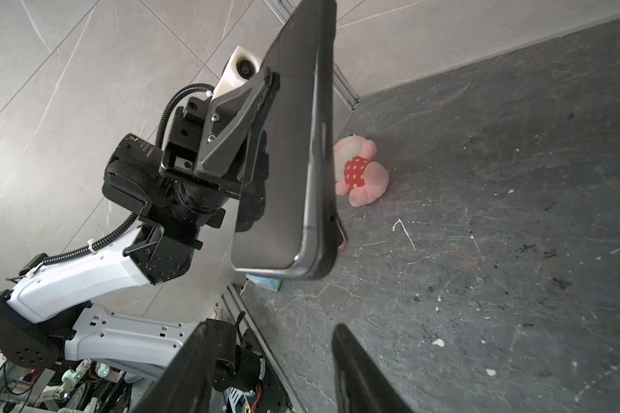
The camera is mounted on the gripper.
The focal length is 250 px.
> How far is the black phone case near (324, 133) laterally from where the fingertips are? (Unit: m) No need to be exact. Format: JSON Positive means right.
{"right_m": 0.02}
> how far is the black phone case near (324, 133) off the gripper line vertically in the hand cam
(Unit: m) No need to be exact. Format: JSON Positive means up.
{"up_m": 0.06}
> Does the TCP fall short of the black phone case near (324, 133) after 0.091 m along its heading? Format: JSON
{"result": false}
